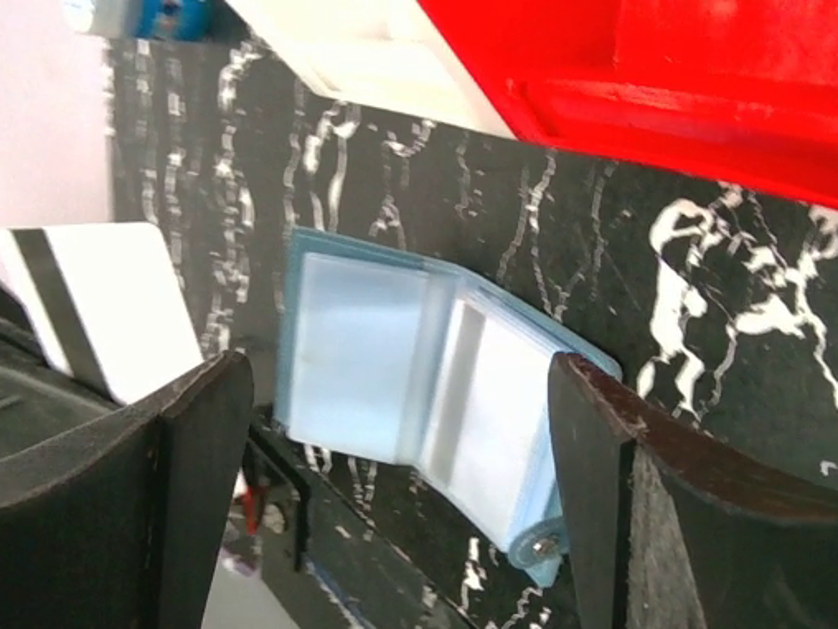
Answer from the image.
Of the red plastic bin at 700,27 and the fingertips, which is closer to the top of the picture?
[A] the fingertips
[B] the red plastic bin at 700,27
[B] the red plastic bin at 700,27
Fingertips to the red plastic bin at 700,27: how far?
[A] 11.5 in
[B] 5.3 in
[B] 5.3 in
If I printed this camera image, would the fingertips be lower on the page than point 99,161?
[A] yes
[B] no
[A] yes
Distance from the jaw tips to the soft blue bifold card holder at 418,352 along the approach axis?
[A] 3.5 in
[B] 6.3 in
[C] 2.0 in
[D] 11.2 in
[A] 3.5 in
